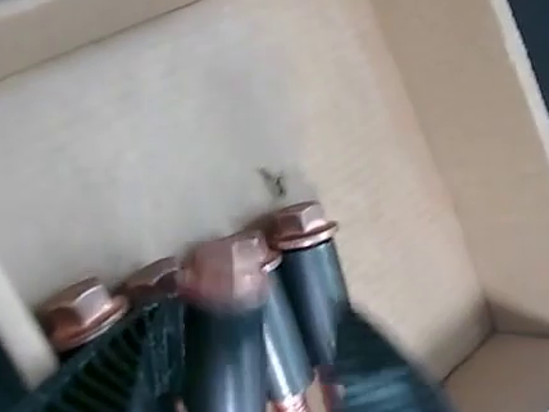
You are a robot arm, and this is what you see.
- measured depth of the spot at <316, 181>: 18 cm.
- direct distance the spot at <388, 222>–the spot at <276, 144>: 5 cm.
- the spot at <388, 222> camera range: 19 cm.
- camera proximity the spot at <302, 243> vs the spot at <448, 95>: The spot at <302, 243>.
- the spot at <218, 325> camera distance: 13 cm.
- the spot at <276, 144> z distance from camera: 17 cm.
- range to the spot at <494, 334>: 22 cm.
